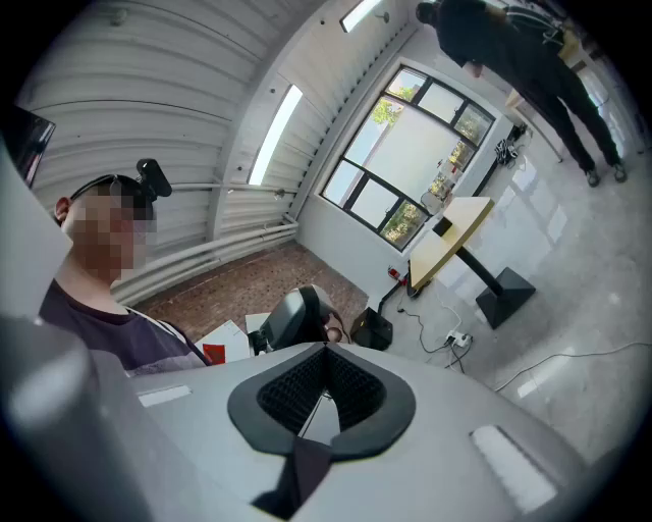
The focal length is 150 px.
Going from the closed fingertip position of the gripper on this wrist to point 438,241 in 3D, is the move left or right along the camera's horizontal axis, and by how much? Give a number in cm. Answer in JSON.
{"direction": "right", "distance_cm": 69.9}

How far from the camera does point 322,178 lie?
290.9 cm

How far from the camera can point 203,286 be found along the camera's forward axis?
5.168ft

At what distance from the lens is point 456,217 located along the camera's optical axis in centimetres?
73.4

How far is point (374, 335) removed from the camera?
73.52 inches

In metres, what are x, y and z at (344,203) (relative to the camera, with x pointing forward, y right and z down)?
(3.139, 0.400, -1.312)

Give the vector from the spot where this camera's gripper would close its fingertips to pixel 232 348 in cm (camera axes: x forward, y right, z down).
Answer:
(71.9, -58.6, 47.6)

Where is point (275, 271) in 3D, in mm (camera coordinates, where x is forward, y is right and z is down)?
(2426, -816, 108)

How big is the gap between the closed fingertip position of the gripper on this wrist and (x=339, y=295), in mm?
2762

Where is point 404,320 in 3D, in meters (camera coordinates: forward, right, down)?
(1.922, 1.084, 0.764)

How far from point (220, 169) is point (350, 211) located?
97.26 inches

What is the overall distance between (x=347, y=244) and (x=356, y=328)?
5.695ft

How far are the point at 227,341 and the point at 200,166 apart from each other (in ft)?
5.482

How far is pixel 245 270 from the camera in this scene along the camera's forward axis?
2109mm

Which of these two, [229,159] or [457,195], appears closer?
[229,159]

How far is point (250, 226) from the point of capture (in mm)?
2538

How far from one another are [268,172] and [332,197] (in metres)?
1.528

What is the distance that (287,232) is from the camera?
119.87 inches

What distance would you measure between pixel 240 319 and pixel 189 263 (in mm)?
888

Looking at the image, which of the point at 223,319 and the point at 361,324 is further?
the point at 361,324

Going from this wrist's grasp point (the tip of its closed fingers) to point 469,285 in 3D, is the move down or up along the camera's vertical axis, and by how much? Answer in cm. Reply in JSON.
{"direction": "down", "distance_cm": 15.0}

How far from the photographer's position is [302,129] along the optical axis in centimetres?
190.0

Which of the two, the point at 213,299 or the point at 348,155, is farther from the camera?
the point at 348,155

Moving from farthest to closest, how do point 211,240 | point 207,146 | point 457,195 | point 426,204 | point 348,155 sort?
point 348,155 → point 426,204 → point 457,195 → point 211,240 → point 207,146

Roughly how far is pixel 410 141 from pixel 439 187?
1023mm

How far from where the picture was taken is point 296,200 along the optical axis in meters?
3.085

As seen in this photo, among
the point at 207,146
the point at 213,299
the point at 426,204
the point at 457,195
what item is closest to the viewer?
the point at 207,146
